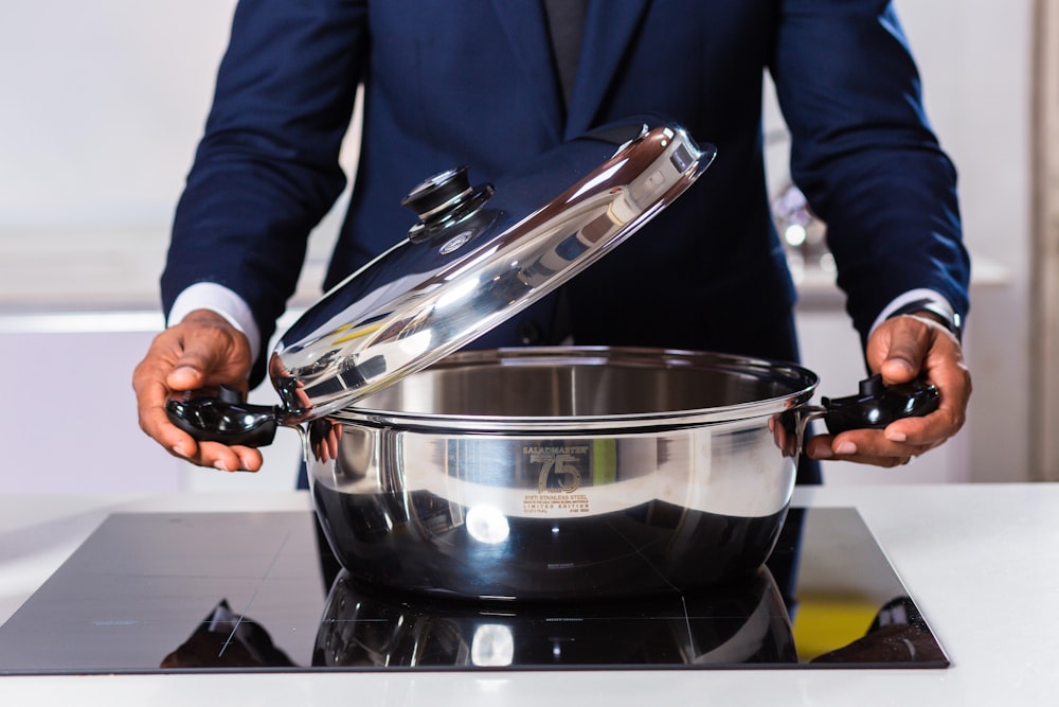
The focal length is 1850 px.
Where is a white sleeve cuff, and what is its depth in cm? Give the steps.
Pixel: (221, 307)
Opposite edges: (180, 293), (259, 330)
Apparent size = sqrt((259 - 180)^2 + (330 - 293)^2) = 87 px
True size ≈ 7.5 cm
Depth = focal length * true size / apparent size = 1850 * 7.5 / 87 = 159.5 cm
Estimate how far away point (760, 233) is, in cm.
177.6
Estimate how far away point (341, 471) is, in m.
1.186
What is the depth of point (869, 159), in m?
1.675
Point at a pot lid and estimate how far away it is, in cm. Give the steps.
Pixel: (479, 260)
Opposite edges: (275, 387), (685, 133)
Apparent size = sqrt((685 - 275)^2 + (387 - 133)^2) = 482 px
True size ≈ 29.3 cm
Depth = focal length * true size / apparent size = 1850 * 29.3 / 482 = 112.5 cm
